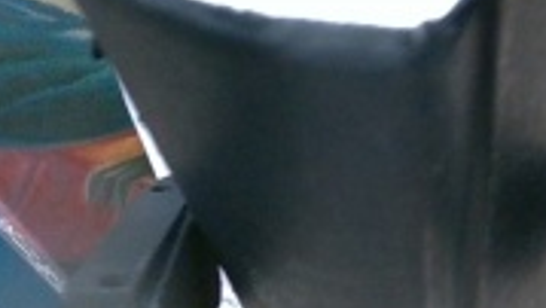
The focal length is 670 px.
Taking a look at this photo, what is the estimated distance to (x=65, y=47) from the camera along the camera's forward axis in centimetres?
13.8

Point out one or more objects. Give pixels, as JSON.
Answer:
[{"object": "black book", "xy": [379, 190]}]

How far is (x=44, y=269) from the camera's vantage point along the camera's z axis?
16.1cm

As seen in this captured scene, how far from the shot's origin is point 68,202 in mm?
152

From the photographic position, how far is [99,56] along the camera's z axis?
5.73 inches

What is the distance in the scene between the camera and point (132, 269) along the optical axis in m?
0.073
